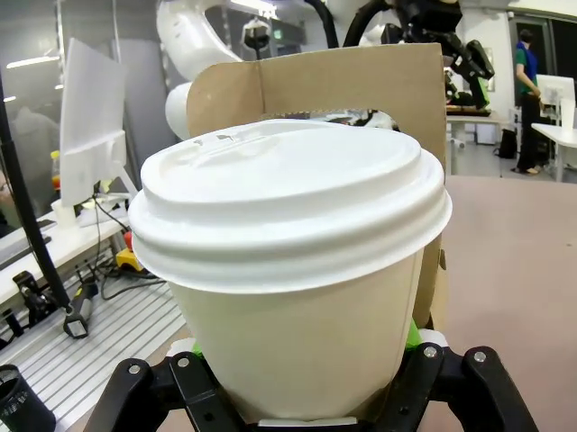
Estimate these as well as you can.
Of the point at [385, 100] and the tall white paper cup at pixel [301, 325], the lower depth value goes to the tall white paper cup at pixel [301, 325].
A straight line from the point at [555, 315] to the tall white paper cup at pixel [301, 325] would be 0.316 m long.
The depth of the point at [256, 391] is 0.082 m.
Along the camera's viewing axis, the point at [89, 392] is 0.400 m out.
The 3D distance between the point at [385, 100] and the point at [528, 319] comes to 0.262 m.
